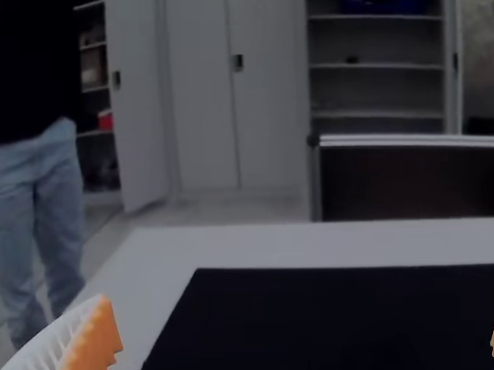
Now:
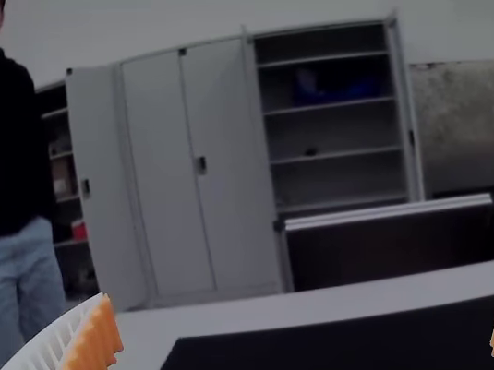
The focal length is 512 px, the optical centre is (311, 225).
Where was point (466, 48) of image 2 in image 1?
out of view
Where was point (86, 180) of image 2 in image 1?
[117, 71]
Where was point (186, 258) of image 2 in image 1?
[214, 154]
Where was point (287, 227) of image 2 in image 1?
[321, 143]
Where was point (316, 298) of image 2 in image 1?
[345, 233]
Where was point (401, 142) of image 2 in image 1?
[444, 62]
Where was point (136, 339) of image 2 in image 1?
[152, 263]
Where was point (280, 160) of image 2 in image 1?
[319, 64]
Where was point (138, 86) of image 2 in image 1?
out of view
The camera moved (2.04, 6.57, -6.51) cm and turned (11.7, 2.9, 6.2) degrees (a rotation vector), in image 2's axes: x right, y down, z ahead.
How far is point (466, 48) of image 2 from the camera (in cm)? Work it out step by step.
Same point in image 1: out of view, so can't triangulate
Depth ≈ 381.1 cm
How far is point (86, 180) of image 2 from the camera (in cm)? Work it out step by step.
Same point in image 1: (117, 71)
Lens distortion: too large to triangulate
Depth ≈ 313.0 cm
